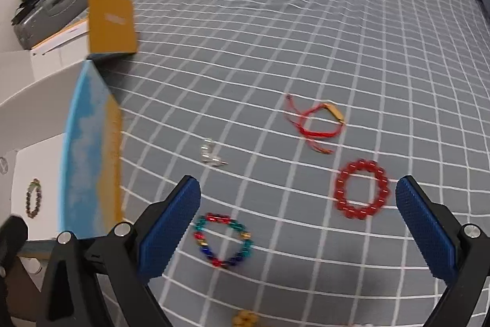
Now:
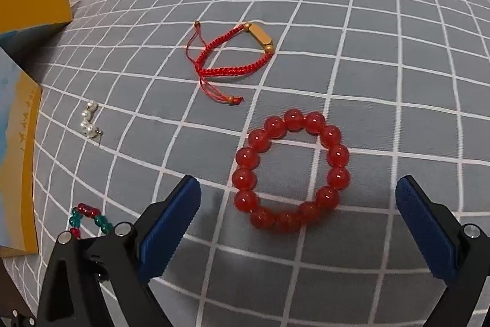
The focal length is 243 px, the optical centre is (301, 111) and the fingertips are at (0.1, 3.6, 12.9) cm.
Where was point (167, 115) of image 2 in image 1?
[283, 157]
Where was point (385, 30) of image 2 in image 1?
[403, 114]
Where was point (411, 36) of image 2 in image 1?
[417, 118]
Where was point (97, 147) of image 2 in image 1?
[223, 173]
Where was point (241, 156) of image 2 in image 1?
[337, 181]
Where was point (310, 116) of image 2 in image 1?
[370, 162]
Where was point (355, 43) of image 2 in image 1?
[388, 122]
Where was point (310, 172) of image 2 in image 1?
[369, 190]
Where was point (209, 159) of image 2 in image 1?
[319, 184]
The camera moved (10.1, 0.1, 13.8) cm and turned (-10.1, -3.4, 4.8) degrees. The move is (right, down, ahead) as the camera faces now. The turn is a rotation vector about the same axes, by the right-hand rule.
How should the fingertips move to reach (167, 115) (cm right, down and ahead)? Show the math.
Same point in image 1: (283, 157)
Lens distortion: too large to triangulate
Depth by eye: about 16.5 cm
Right of the camera: about -10.2 cm
Down from the camera: about 0.3 cm
Offset = (right, down, depth) - fingertips = (-10.2, 0.3, 16.5) - (0.1, 3.6, 12.9) = (-10.3, -3.3, 3.6) cm
Between the fingers? no
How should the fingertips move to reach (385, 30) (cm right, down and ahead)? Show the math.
Same point in image 1: (403, 114)
Lens distortion: too large to triangulate
Depth by eye: about 20.3 cm
Right of the camera: about 7.6 cm
Down from the camera: about -7.4 cm
Offset = (right, down, depth) - fingertips = (7.6, -7.4, 20.3) - (0.1, 3.6, 12.9) = (7.5, -11.0, 7.4) cm
Between the fingers? no
